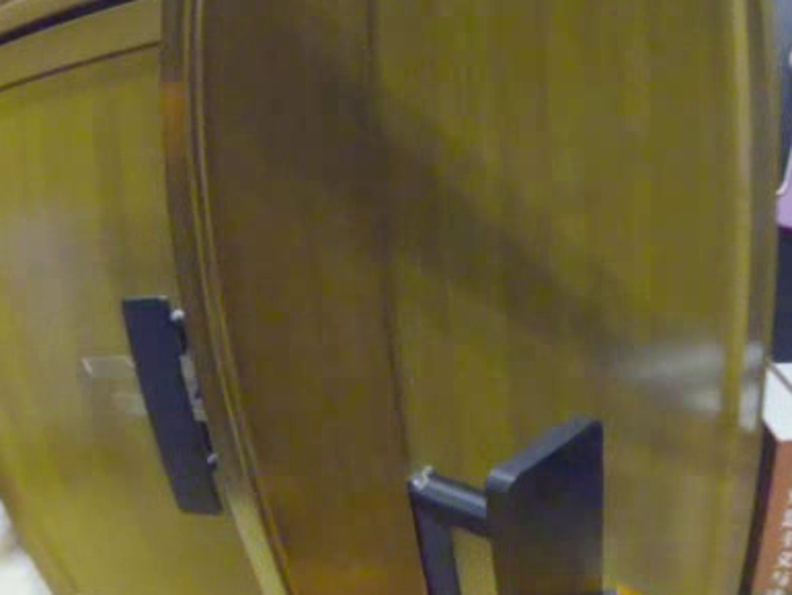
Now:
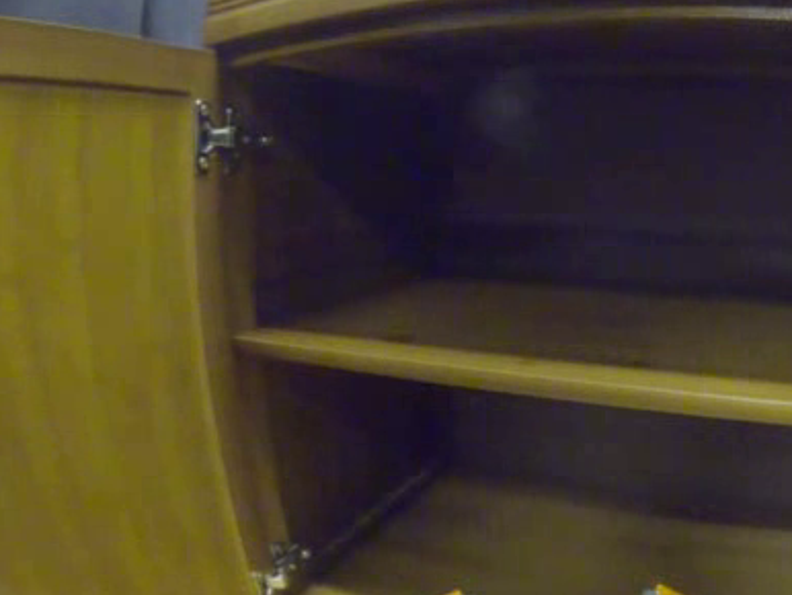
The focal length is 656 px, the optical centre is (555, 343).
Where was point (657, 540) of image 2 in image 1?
hidden
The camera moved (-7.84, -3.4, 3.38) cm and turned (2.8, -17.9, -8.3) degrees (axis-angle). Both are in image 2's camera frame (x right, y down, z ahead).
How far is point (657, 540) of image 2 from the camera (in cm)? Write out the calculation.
In image 1: hidden, so can't triangulate
Depth by eye ≈ 63.9 cm
